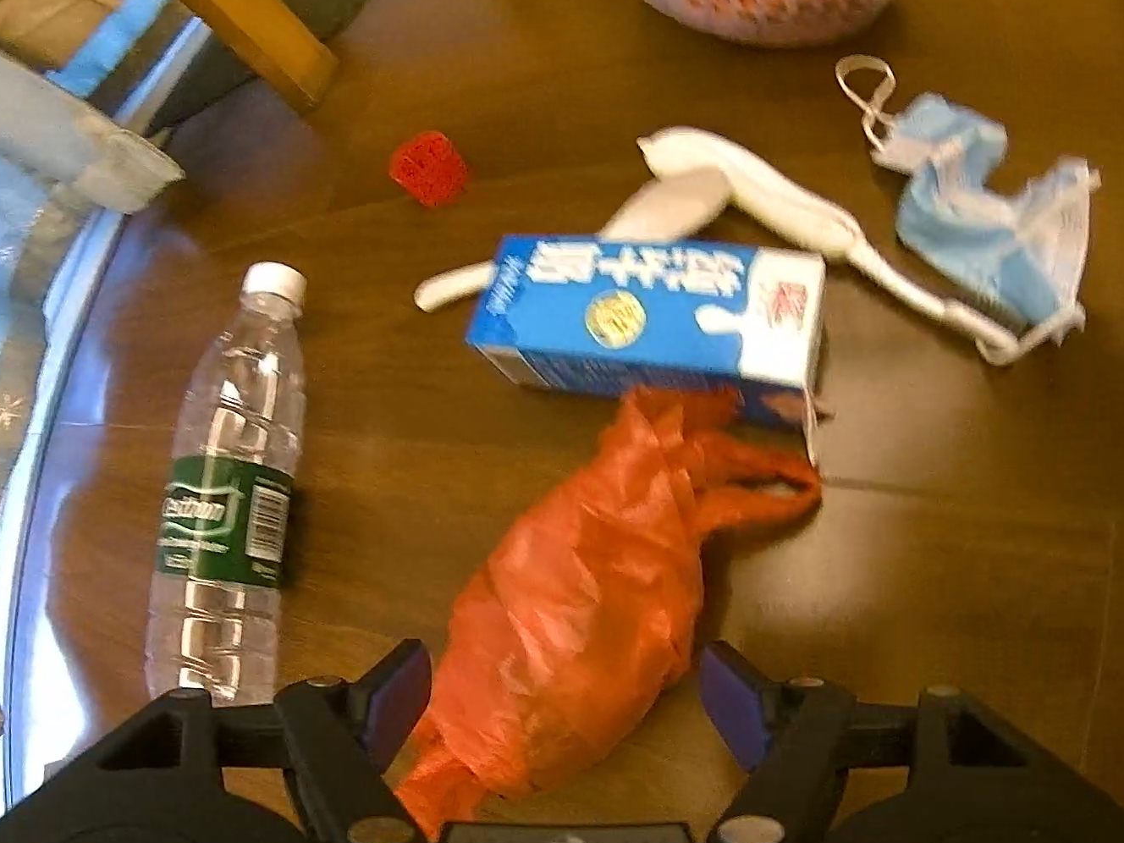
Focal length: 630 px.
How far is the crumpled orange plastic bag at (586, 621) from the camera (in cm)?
18.1
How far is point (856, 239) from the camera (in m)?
0.207
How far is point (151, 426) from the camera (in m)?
0.386
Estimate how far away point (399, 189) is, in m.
0.329
